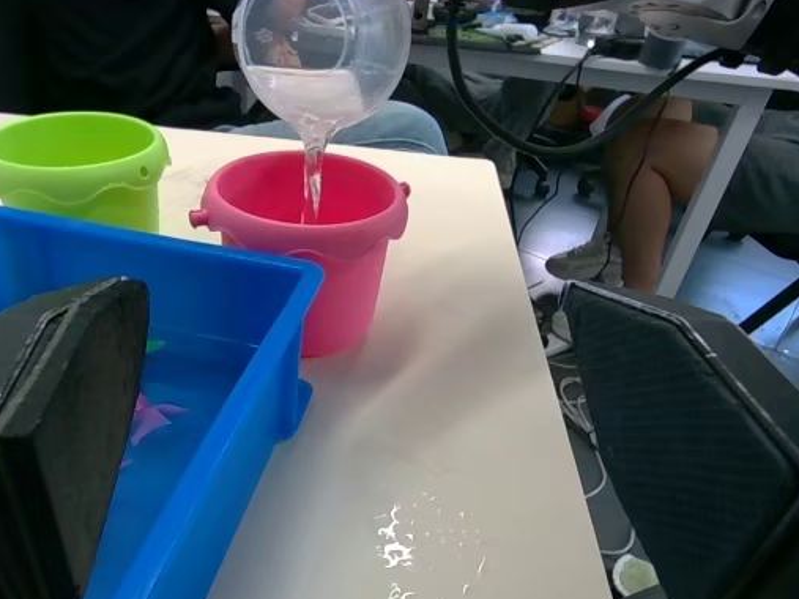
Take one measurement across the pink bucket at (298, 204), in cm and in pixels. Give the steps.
True size ≈ 11.6 cm
Opposite edges: (256, 154), (377, 297)
Apparent size = sqrt((377 - 256)^2 + (297 - 154)^2) = 187 px
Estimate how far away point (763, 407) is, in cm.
6.1
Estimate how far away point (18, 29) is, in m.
0.959
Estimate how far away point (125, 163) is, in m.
0.355
